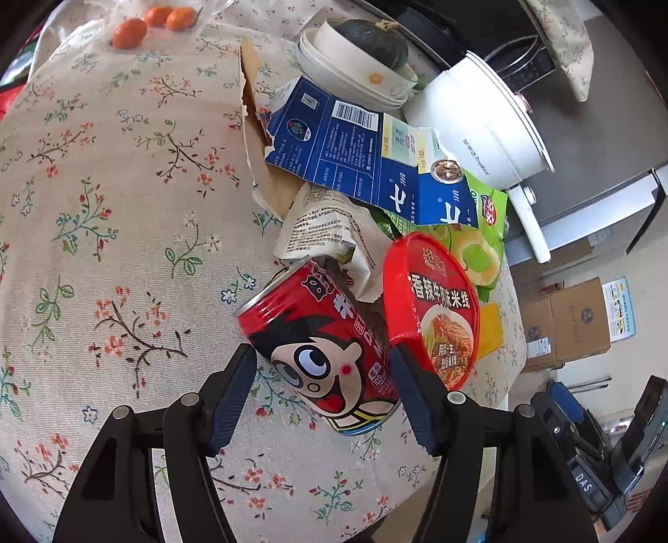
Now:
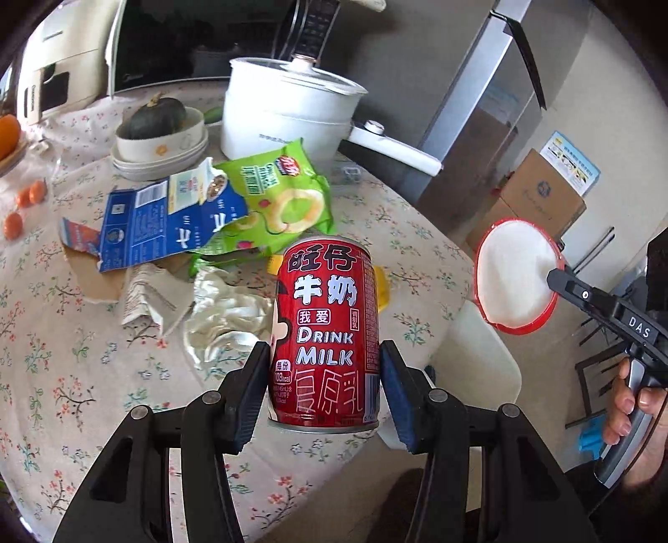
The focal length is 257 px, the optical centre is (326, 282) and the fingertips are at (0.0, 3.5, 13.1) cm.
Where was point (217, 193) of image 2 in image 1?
[449, 178]
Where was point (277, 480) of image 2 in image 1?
[378, 500]
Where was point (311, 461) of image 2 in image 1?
[407, 485]
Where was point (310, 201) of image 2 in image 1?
[490, 261]
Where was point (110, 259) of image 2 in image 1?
[287, 154]
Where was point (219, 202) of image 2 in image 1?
[454, 193]
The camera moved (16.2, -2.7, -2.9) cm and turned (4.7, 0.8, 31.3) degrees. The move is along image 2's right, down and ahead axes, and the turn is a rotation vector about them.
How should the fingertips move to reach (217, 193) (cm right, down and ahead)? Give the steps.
Same point in image 1: (449, 178)
Lens distortion: too large to triangulate
Depth ≈ 23.7 cm
Right of the camera ≈ -11.2 cm
Down from the camera ≈ -9.2 cm
From the fingertips = (right, down, depth) - fingertips = (-11.2, -9.2, 23.7) - (0.0, 3.5, 13.1) = (-11.2, -12.7, 10.6) cm
Between the fingers? no
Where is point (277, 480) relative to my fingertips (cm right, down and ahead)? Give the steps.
Same point in image 1: (378, 500)
Lens distortion: too large to triangulate
Depth ≈ 15.9 cm
Right of the camera ≈ -4.0 cm
Down from the camera ≈ 16.1 cm
From the fingertips = (right, down, depth) - fingertips = (-4.0, 16.1, 15.9) - (0.0, 3.5, 13.1) = (-4.0, 12.6, 2.8) cm
Between the fingers? no
